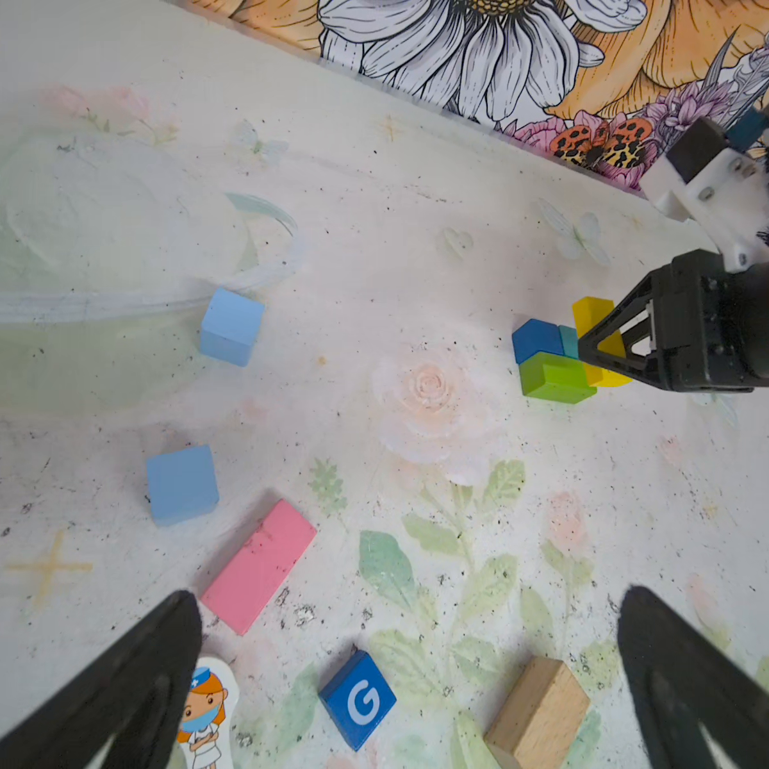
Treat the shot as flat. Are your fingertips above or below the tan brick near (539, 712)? Above
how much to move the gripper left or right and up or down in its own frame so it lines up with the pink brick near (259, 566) Left: 8.1 centimetres / down: 10.4 centimetres
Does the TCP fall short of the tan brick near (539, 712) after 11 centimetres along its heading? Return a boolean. False
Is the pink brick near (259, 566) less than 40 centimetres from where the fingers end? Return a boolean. True
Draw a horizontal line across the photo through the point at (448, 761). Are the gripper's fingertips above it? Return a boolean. True
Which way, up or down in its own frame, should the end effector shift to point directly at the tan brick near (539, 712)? Down
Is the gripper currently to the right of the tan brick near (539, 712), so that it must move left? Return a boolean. False
